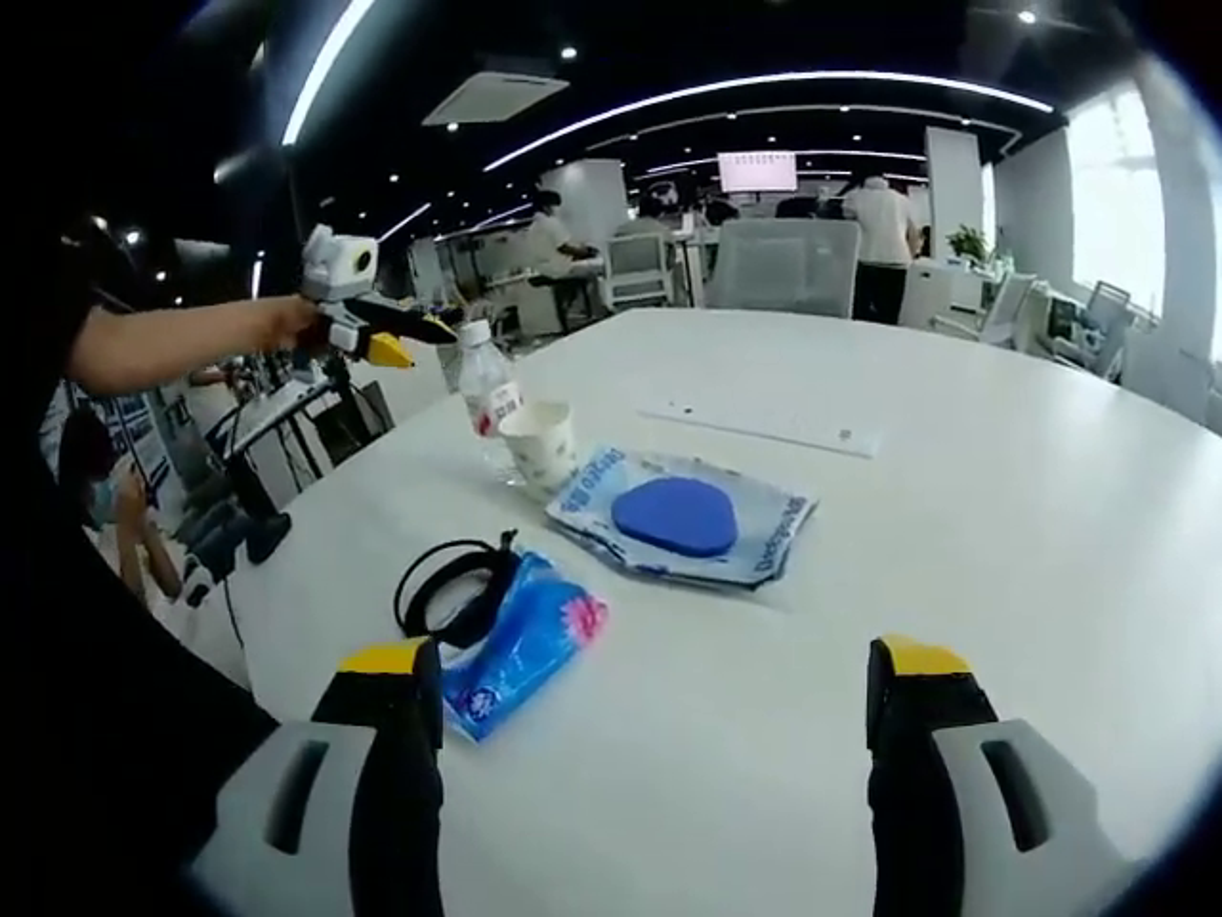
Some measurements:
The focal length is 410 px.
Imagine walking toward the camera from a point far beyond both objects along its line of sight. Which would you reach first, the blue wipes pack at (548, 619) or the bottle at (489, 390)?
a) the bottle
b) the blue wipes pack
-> a
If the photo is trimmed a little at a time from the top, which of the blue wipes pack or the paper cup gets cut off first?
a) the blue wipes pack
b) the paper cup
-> b
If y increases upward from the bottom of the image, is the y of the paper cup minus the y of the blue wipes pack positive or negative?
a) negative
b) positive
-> b
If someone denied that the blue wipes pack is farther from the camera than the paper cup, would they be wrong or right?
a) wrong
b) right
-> b
